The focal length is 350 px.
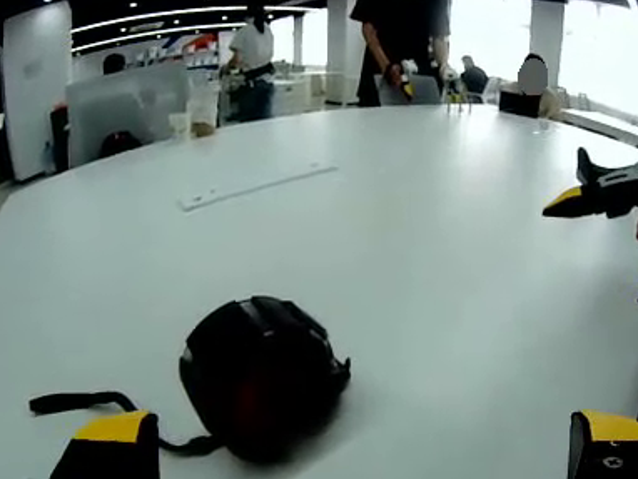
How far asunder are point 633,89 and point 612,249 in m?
5.014

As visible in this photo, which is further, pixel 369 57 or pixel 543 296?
pixel 369 57

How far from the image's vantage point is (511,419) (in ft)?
0.638

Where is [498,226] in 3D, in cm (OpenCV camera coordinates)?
(24.9, -2.1, 44.7)

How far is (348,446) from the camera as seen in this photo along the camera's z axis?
0.646 ft

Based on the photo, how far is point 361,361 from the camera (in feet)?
0.851

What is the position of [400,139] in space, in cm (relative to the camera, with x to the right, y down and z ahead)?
(21.2, -27.2, 90.4)

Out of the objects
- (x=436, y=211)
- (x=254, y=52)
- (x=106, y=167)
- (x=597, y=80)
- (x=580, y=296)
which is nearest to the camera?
(x=580, y=296)

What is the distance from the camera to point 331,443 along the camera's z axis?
20.0 cm

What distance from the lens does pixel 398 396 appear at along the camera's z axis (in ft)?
0.748

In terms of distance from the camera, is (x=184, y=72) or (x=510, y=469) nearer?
(x=510, y=469)

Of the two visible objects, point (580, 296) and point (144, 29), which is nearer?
point (580, 296)

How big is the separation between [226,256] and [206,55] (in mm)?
6267

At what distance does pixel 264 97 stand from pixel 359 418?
9.904 ft

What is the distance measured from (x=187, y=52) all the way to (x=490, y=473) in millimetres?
6675

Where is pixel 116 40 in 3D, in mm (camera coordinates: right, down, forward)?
(-3883, -3601, 4933)

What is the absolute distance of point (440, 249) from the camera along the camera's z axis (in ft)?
1.305

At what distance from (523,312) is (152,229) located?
0.485 m

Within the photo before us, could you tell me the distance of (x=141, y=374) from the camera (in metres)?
0.250

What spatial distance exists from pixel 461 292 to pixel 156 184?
0.605 metres

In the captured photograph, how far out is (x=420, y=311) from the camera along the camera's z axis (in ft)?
0.999

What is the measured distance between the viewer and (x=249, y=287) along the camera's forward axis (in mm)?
348

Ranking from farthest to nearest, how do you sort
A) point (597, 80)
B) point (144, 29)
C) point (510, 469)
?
1. point (144, 29)
2. point (597, 80)
3. point (510, 469)
